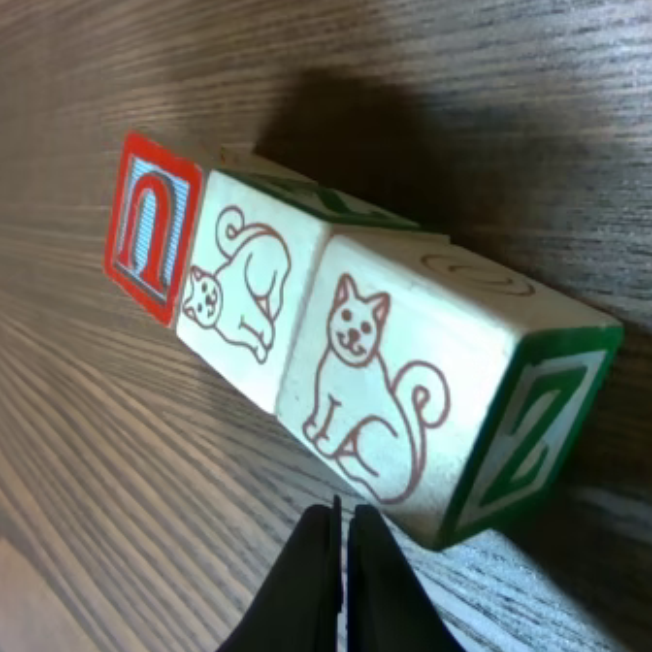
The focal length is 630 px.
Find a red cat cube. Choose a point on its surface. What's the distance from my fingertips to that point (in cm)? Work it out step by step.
Where the fingertips would meet: pixel (342, 534), depth ≈ 9.5 cm
Red cat cube: pixel (451, 359), depth ≈ 7.0 cm
Ahead = object depth − fingertip depth = 7.0 − 9.5 = -2.5 cm
Right of the fingertips ≈ 1.2 cm
Down from the fingertips ≈ -2.8 cm
Total distance = √(ahead² + right² + down²) = √((-2.5)² + 1.2² + (-2.8)²) = 3.9 cm
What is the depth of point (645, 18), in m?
0.082
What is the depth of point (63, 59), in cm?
21.5
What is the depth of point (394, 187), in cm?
11.3
